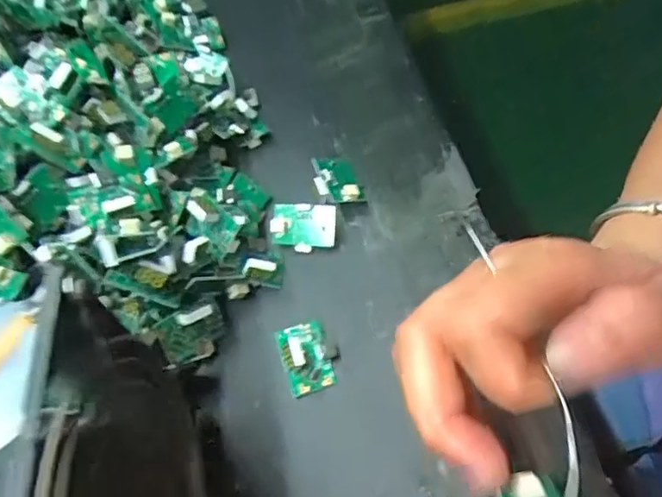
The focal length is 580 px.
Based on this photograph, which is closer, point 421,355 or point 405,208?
point 421,355

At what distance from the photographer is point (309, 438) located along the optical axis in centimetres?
24.6

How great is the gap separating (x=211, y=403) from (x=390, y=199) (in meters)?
0.137

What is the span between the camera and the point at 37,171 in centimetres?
27.2

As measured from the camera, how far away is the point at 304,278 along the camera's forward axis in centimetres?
29.1

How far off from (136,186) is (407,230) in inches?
5.23

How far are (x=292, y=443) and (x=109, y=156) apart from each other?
155mm

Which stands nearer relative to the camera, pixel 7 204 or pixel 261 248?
pixel 7 204

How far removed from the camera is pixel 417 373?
17.2 centimetres

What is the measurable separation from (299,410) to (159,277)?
82mm

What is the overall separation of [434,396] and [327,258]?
0.138m

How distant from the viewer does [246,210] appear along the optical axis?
0.998ft

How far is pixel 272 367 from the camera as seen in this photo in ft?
0.871

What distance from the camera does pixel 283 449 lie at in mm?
245

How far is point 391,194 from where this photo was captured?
314 millimetres

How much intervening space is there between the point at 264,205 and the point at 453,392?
0.178 meters

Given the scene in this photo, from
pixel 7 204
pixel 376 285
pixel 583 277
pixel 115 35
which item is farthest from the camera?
pixel 115 35

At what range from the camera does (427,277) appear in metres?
0.283

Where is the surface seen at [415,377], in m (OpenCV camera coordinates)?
(0.025, 0.038, 0.172)

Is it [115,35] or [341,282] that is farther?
[115,35]

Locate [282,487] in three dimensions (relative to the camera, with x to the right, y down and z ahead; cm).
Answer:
(-1.9, 9.6, 23.7)

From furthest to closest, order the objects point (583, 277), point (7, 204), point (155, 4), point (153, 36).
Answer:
point (155, 4), point (153, 36), point (7, 204), point (583, 277)

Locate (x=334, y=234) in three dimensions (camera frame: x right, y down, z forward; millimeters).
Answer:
(2, -7, 300)
